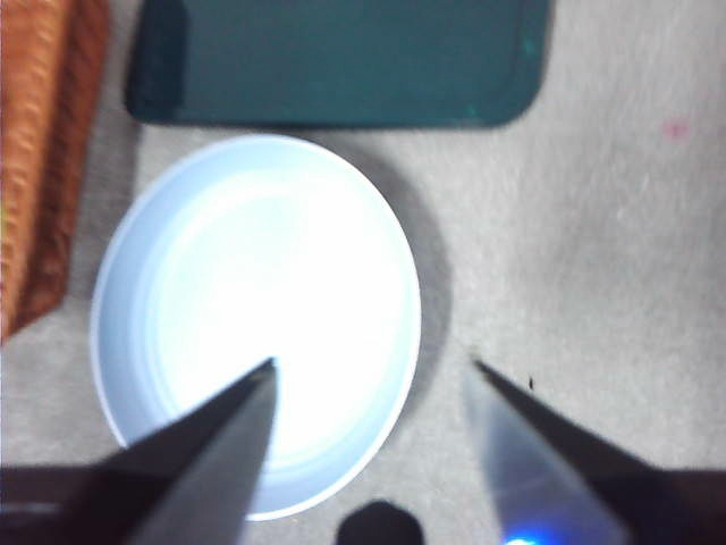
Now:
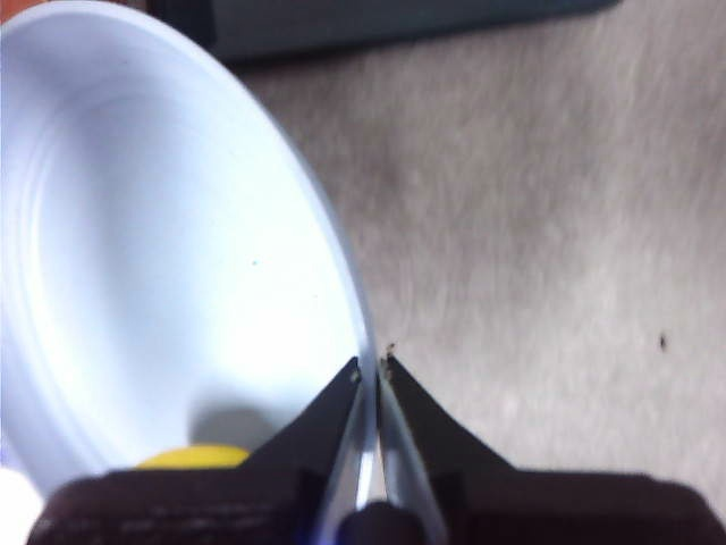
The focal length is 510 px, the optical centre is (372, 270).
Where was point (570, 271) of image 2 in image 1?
[463, 322]
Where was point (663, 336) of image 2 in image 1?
[531, 378]
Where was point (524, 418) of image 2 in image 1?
[418, 450]
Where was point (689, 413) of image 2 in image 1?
hidden
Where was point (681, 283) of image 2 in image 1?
[546, 336]
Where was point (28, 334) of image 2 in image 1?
out of view
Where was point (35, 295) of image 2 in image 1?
out of view
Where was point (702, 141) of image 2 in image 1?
[563, 229]
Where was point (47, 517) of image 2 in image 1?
on the gripper
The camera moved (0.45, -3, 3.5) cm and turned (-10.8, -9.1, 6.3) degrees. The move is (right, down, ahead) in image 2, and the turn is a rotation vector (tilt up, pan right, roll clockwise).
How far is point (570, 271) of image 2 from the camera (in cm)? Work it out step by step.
Match in image 1: (463, 322)
Lens distortion: small
With the camera's turn undone = (463, 322) rotated by (10.8, 9.1, -6.3) degrees = (550, 210)
Shift in y = 210 − 271 = -61 px
Pixels from centre = 210 − 270 = -60 px
Depth = (focal length × move down − pixels from centre × move ahead) ÷ shift = (510 × (-3) − (-60) × 3.5) ÷ (-61) = (-1530 − (-210)) ÷ (-61) = -1320 ÷ (-61) = 21.6 cm
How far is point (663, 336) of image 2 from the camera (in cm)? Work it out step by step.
Match in image 1: (531, 378)
Lens distortion: small
With the camera's turn undone = (531, 378) rotated by (10.8, 9.1, -6.3) degrees = (628, 261)
Shift in y = 261 − 336 = -75 px
Pixels from centre = 261 − 270 = -9 px
Depth = (focal length × move down − pixels from centre × move ahead) ÷ shift = (510 × (-3) − (-9) × 3.5) ÷ (-75) = (-1530 − (-31.5)) ÷ (-75) = -1498.5 ÷ (-75) = 20.0 cm
